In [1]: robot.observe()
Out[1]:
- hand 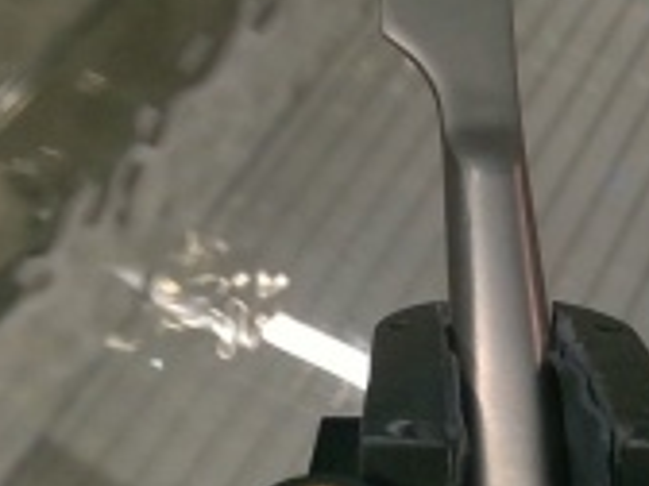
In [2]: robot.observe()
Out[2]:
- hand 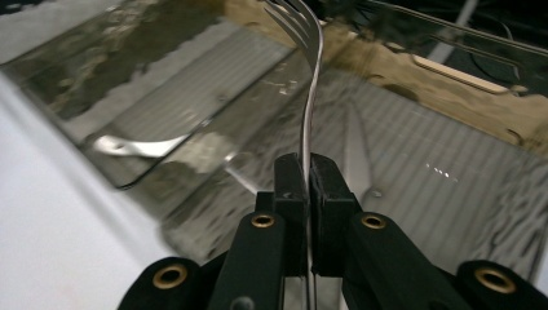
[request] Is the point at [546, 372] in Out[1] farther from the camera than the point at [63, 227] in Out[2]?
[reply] No.
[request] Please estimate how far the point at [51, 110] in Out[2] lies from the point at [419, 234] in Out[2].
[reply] 36.1 cm.
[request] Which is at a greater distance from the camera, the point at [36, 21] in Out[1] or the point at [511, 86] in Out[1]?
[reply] The point at [36, 21] in Out[1].
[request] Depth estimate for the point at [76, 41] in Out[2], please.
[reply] 27.0 cm.
